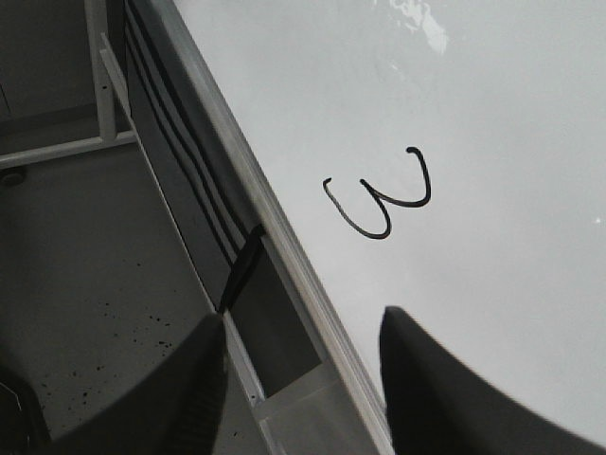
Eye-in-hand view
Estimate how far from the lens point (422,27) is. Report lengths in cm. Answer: Around 28.8 cm.
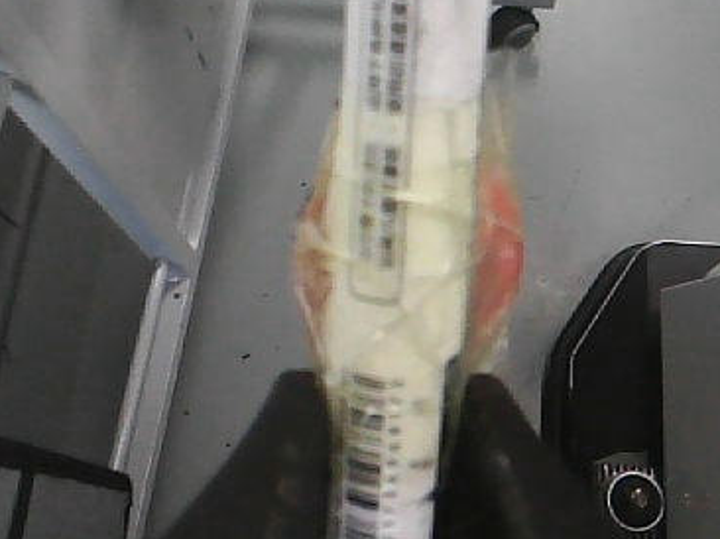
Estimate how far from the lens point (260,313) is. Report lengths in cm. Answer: Around 109.2 cm.
